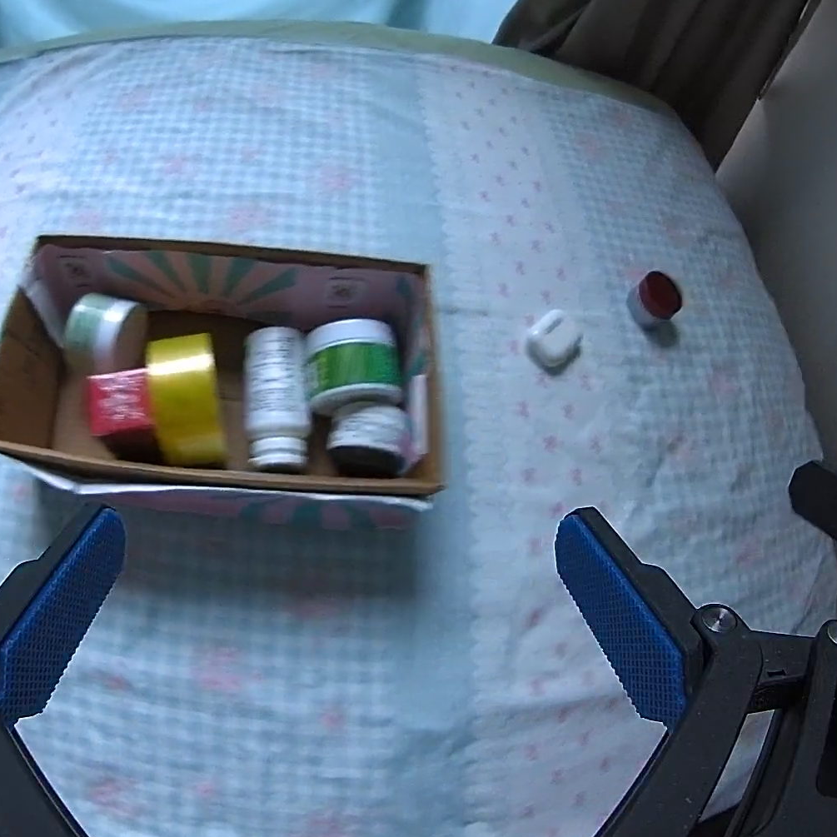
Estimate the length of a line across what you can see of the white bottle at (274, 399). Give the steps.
Physical size ≈ 4.7 cm
Opposite edges: (244, 399), (307, 399)
Apparent size = 307 - 244 = 63 px
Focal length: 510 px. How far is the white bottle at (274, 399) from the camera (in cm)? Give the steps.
Depth = focal length · physical size / apparent size = 510 · 4.7 / 63 = 38.0 cm
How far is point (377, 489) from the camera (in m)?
0.307
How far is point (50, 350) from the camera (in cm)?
37.7
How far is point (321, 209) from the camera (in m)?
0.502
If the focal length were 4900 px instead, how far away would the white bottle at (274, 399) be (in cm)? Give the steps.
Depth = focal length · physical size / apparent size = 4900 · 4.7 / 63 = 365.6 cm
